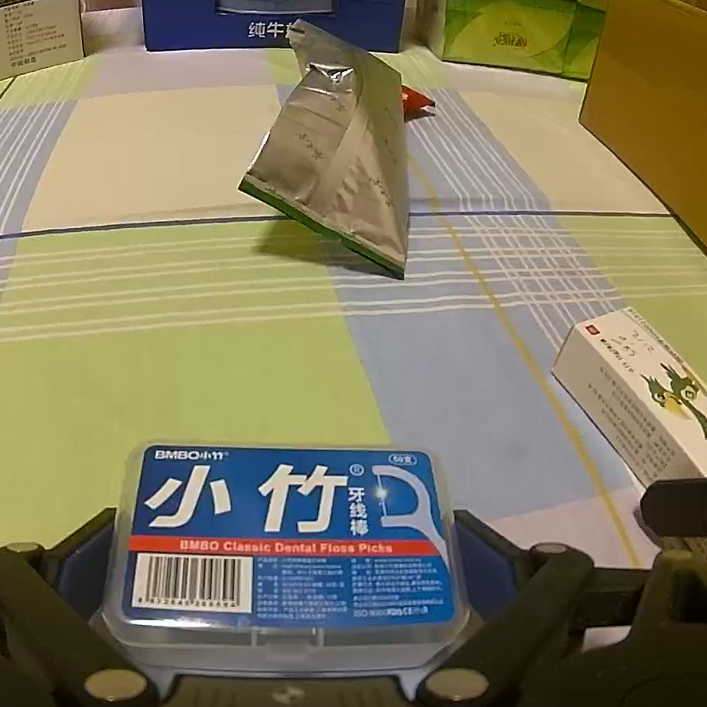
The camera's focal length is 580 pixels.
Now find how far the blue label at (x=290, y=539) is from the silver foil pouch at (x=329, y=165). Measure in centimeters. Number only. 18.2
distance from camera to the blue label at (x=290, y=539)? Measure in centimeters. Number only. 12.9
If you measured the blue label at (x=290, y=539) with a tape, what would you get along its longest side? Measure in centimeters. Number only. 7.3
